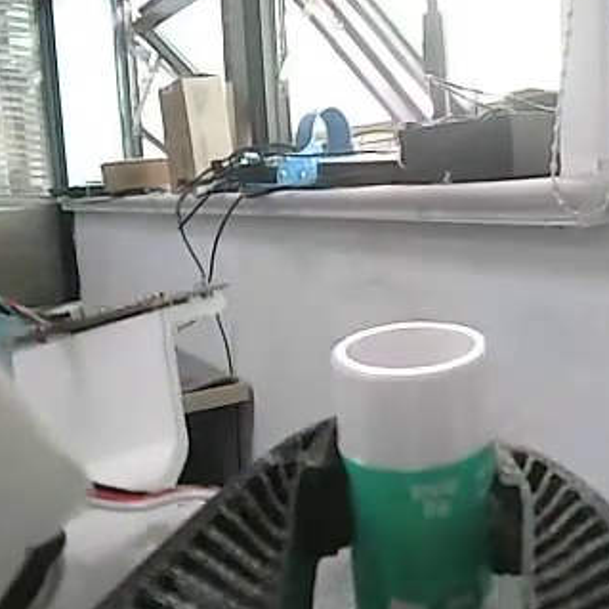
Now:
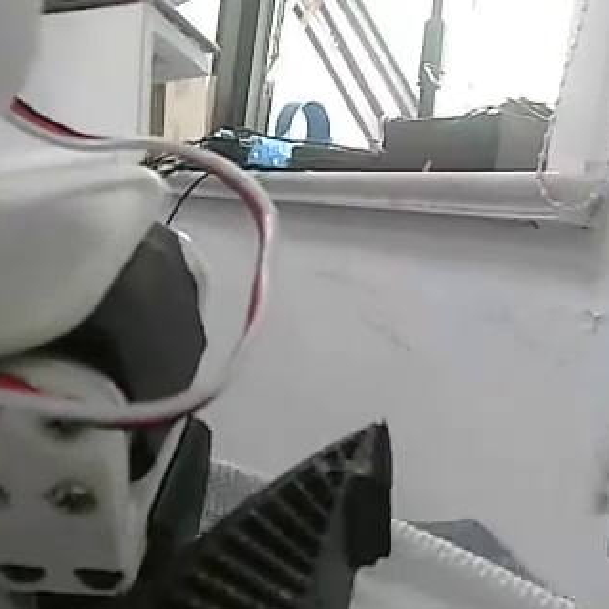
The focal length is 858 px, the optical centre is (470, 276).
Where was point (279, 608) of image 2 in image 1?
on the gripper
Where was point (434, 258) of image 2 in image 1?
[470, 263]
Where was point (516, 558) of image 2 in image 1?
hidden
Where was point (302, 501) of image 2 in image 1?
on the gripper
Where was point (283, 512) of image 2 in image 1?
on the gripper
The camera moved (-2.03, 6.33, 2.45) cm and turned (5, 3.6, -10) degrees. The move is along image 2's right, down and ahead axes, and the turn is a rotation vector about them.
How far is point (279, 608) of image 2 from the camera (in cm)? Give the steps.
In image 1: it moves with the camera, so can't triangulate
Depth by eye ≈ 9.0 cm
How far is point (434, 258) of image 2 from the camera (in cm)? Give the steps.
In image 1: (470, 263)
Lens distortion: small
Without the rotation = (470, 263) rotated by (-5, -3.6, 10) degrees = (412, 333)
Parallax in y = 333 - 258 = 75 px
Pixels from centre = 333 - 276 = 57 px
Depth = (focal length * move down - pixels from centre * move ahead) / parallax = (858 * 6.33 - 57 * 2.45) / 75 = (5431.14 - 139.65) / 75 = 5291.49 / 75 = 70.6 cm
